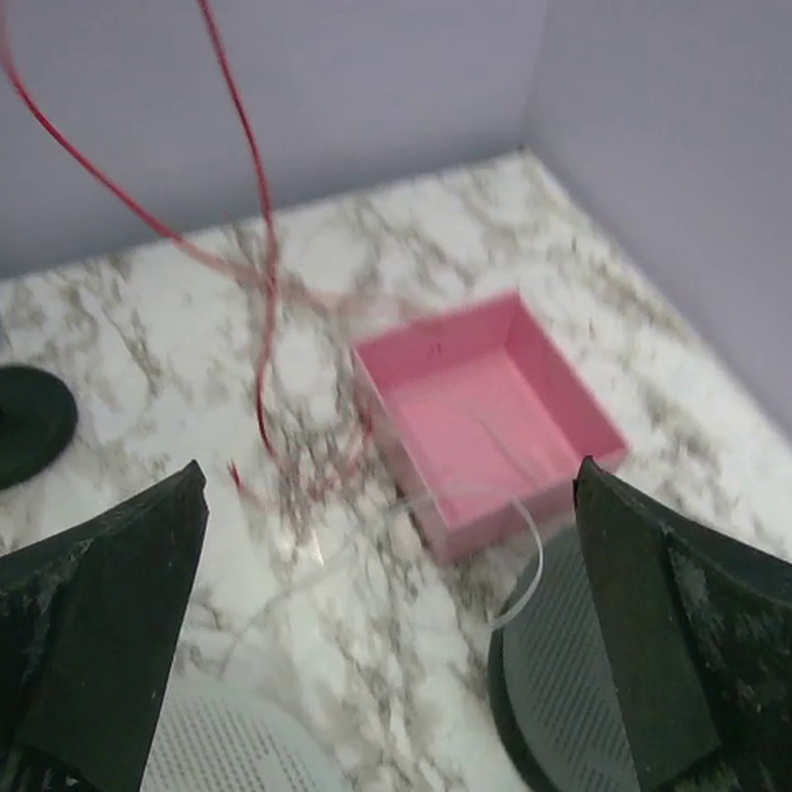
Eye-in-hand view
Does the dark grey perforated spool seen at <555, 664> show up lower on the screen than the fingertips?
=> yes
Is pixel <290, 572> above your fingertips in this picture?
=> no
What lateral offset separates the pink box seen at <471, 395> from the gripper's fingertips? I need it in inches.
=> right by 2 inches
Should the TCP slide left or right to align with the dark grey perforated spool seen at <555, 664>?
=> right
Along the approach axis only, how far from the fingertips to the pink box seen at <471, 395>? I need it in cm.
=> 28 centimeters
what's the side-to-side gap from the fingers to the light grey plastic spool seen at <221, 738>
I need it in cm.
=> left by 10 centimeters
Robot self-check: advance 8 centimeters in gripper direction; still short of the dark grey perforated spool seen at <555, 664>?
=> no
